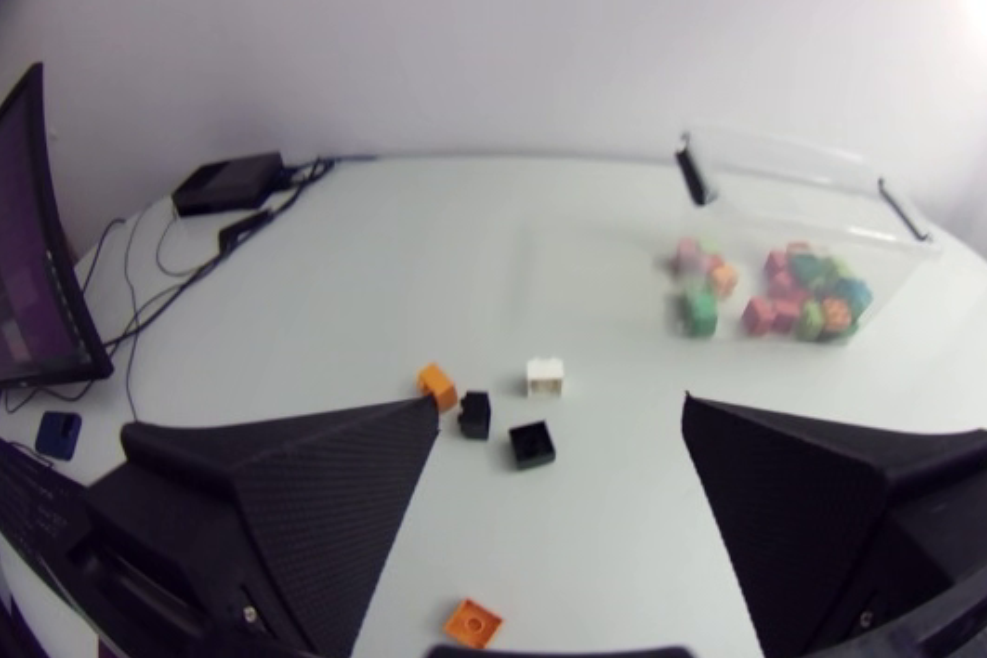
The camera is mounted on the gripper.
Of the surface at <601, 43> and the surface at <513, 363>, the surface at <601, 43> is higher.
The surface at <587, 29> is 232 millimeters above the work surface.
